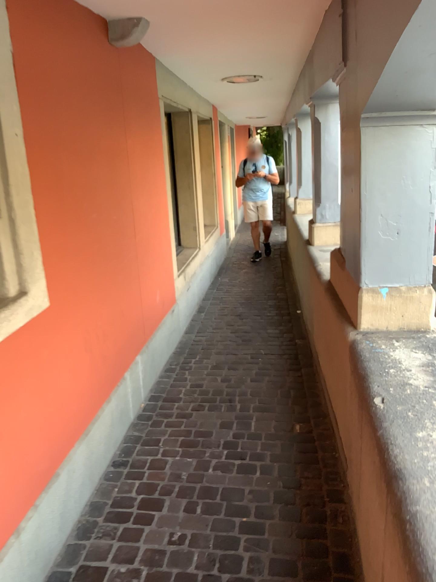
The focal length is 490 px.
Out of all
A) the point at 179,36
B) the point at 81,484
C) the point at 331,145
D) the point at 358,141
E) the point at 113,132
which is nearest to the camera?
the point at 358,141

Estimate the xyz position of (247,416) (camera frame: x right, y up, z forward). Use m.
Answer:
(0.16, -0.72, 2.77)

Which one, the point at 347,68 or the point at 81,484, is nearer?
the point at 347,68

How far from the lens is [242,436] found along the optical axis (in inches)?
101

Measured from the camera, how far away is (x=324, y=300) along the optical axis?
2793 mm

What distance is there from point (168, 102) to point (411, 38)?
298 cm

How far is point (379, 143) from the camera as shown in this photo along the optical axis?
190cm

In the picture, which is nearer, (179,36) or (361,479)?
(361,479)

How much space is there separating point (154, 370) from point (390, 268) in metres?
1.76

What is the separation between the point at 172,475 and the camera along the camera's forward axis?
2.27 metres

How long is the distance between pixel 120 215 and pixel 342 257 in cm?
121

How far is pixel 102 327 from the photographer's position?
7.91 ft

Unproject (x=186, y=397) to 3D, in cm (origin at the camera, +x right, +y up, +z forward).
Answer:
(-20, -67, 300)

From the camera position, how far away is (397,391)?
1557 mm

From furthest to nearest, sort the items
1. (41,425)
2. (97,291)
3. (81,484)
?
(97,291) → (81,484) → (41,425)

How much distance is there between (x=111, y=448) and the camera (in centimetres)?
243

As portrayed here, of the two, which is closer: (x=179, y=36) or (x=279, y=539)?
(x=279, y=539)

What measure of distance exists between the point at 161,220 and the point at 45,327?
1.85 m

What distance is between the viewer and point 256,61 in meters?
3.84

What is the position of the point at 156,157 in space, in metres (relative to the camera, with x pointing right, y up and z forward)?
(-0.42, 0.90, 3.31)

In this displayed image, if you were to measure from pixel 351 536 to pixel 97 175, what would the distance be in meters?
1.89

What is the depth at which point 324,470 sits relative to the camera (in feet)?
7.38

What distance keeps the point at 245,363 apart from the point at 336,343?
3.83 feet
